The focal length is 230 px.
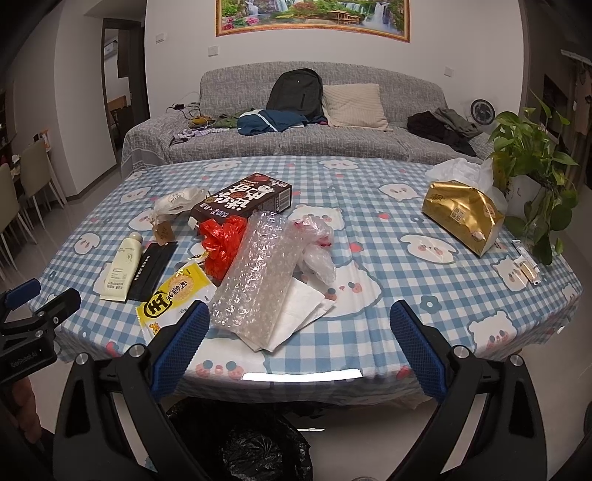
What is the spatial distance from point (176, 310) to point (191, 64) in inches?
79.04

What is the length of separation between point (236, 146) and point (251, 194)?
786 millimetres

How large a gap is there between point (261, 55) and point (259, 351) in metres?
1.899

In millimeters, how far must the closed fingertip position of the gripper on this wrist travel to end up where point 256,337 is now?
105

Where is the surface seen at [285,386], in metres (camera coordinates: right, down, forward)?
(-0.016, 0.141, 0.189)

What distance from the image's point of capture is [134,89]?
87.08 inches

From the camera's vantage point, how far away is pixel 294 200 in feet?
1.443

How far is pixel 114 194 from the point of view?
494mm

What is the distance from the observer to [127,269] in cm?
26.6

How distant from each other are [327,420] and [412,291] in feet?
1.549

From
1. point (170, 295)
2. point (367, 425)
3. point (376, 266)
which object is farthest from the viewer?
point (367, 425)

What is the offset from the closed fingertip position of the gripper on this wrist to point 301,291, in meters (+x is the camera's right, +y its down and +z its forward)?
(-0.002, 0.021, 0.126)

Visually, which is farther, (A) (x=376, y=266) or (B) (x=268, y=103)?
(B) (x=268, y=103)

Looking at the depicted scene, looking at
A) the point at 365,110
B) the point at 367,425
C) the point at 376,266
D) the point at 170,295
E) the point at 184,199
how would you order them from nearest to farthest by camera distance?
the point at 170,295
the point at 376,266
the point at 184,199
the point at 367,425
the point at 365,110

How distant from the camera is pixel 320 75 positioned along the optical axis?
1.316 meters

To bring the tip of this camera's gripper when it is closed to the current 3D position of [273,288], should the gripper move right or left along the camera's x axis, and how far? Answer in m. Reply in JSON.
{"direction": "left", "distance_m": 0.030}

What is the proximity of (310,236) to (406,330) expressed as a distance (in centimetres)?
19.7

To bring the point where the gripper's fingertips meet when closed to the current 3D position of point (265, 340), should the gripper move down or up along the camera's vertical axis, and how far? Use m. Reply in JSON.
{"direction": "down", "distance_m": 0.061}

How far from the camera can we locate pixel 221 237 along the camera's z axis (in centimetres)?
25.0

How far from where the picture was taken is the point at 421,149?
1.030 m

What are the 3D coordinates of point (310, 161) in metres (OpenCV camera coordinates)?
(0.024, -0.223, 0.613)

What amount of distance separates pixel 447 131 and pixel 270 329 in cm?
166.3

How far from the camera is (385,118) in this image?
1302mm

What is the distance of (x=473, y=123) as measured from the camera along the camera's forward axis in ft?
3.860

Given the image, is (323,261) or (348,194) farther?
(348,194)

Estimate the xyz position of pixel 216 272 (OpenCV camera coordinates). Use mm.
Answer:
(-100, 37, 254)
